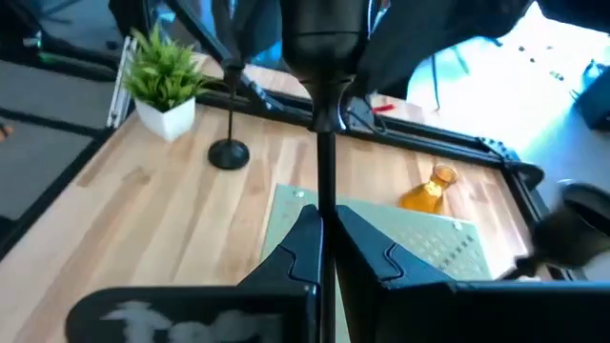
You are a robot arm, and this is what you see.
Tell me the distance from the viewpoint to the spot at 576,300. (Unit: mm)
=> 34 millimetres from the camera.
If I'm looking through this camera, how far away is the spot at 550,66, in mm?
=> Roughly 3449 millimetres.
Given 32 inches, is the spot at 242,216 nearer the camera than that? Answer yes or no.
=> Yes
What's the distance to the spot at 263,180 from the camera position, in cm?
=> Approximately 50.4 centimetres.
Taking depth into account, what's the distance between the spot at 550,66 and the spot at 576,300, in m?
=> roughly 4.537 metres
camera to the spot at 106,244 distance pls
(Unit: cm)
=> Around 38.3 centimetres.
